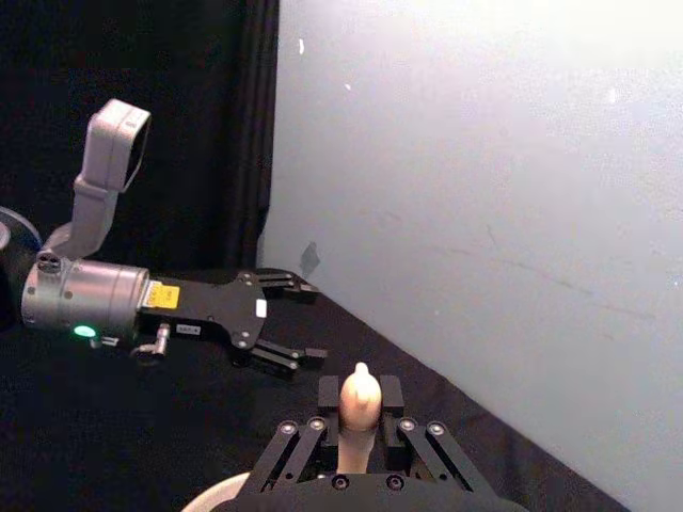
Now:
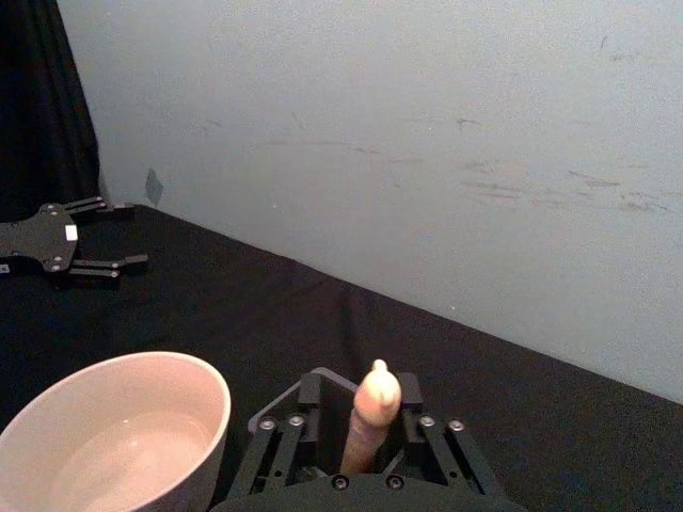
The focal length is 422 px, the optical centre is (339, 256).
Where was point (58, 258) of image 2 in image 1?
[245, 334]
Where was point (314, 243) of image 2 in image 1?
[475, 367]
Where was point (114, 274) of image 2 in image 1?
[293, 366]
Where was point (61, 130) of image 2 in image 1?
[244, 189]
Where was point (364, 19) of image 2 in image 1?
[608, 150]
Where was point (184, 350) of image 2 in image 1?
hidden
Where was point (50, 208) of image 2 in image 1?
[246, 277]
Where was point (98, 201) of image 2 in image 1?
[287, 278]
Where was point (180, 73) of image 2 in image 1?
[372, 162]
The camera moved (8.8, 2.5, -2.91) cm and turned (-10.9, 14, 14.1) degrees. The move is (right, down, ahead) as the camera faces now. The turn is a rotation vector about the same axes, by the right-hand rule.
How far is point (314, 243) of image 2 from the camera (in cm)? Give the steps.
Match in image 1: (475, 367)
Lens distortion: small
Without the rotation = (475, 367) rotated by (10.9, -14, -14.1) degrees = (378, 260)
Disparity in x = 378 − 314 = 64 px
Pixels from centre = 378 − 339 = 39 px
Depth = (focal length × move right − pixels from centre × move ahead) ÷ disparity = (422 × 8.8 − 39 × (-2.91)) ÷ 64 = (3713.6 − (-113.49)) ÷ 64 = 3827.09 ÷ 64 = 59.8 cm
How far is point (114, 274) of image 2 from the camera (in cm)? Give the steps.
Match in image 1: (293, 366)
Lens distortion: small
Without the rotation = (293, 366) rotated by (10.9, -14, -14.1) degrees = (207, 308)
Disparity in x = 207 − 114 = 93 px
Pixels from centre = 207 − 339 = -132 px
Depth = (focal length × move right − pixels from centre × move ahead) ÷ disparity = (422 × 8.8 − (-132) × (-2.91)) ÷ 93 = (3713.6 − 384.12) ÷ 93 = 3329.48 ÷ 93 = 35.8 cm
